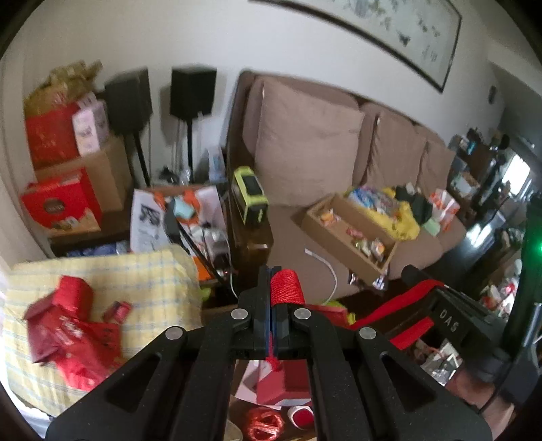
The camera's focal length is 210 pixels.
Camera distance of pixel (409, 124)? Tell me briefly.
1.113 m.
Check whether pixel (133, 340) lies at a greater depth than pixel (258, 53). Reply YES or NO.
NO
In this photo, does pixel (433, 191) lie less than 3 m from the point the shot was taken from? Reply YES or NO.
YES
